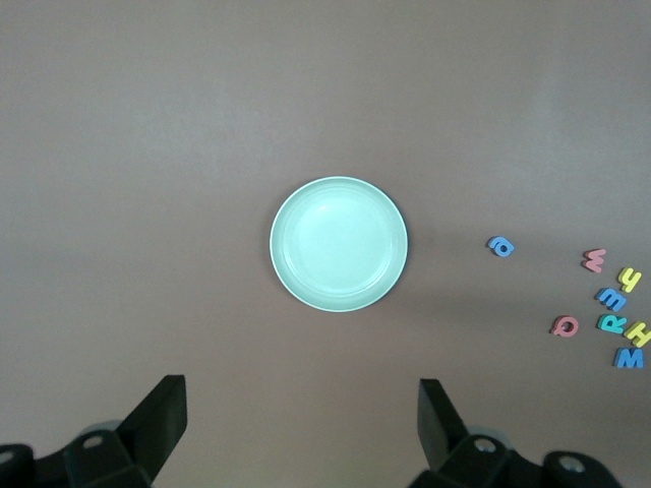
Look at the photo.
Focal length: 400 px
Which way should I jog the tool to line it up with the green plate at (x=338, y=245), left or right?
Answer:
right
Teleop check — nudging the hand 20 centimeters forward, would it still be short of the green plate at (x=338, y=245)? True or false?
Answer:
true
